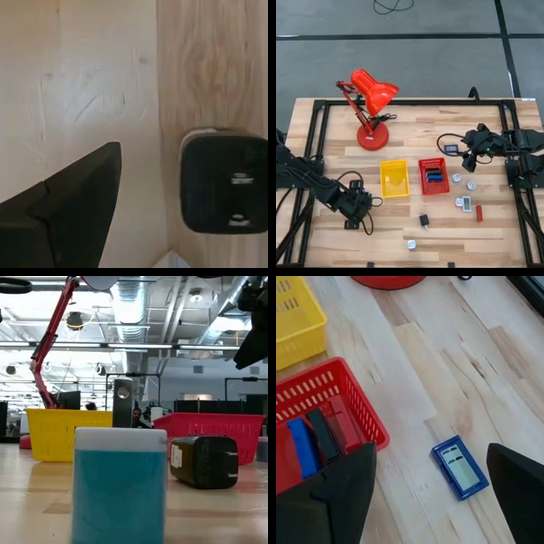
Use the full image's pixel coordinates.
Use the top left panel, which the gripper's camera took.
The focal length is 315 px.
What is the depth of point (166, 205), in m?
0.143
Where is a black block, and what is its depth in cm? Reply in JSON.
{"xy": [229, 181], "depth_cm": 10.6}
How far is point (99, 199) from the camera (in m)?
0.083
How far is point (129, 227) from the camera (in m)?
0.143
